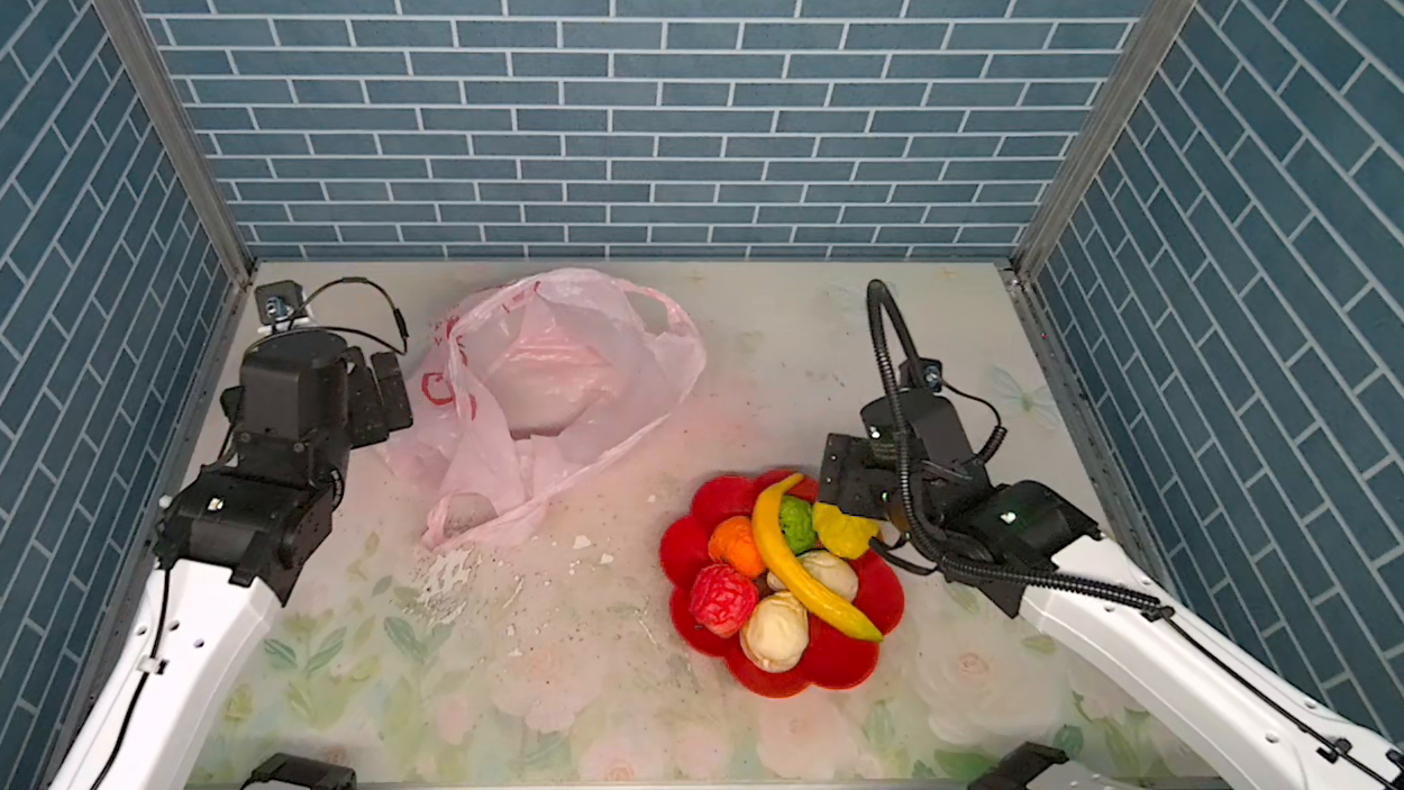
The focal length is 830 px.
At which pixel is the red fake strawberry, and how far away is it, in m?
(721, 596), 0.833 m
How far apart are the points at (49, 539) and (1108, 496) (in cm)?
120.5
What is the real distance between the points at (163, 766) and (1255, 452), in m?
0.989
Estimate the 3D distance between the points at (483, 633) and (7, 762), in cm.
45.4
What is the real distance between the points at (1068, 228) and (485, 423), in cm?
88.0
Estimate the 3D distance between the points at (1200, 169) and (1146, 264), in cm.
13.2
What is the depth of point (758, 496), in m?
0.888
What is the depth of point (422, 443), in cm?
91.7
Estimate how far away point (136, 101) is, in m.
1.009
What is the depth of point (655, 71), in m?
1.025
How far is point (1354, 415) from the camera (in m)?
0.729
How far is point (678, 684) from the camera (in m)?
0.852
